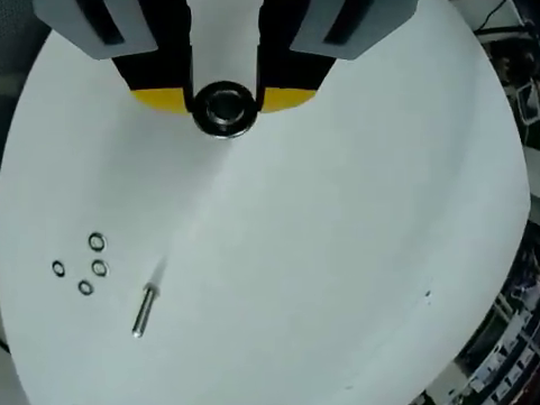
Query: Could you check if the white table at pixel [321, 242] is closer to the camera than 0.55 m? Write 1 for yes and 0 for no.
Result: 1
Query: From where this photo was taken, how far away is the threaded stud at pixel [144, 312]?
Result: 0.161 m
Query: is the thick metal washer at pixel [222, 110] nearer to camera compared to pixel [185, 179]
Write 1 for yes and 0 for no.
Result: 1
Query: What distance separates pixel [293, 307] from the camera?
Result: 0.241 m
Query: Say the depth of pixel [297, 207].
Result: 0.213 m
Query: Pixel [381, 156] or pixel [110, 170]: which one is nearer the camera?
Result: pixel [110, 170]
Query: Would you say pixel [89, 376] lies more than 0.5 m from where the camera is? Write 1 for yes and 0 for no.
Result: 0
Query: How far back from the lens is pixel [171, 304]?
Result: 0.206 m
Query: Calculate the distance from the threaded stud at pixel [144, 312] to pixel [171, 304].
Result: 0.046 m
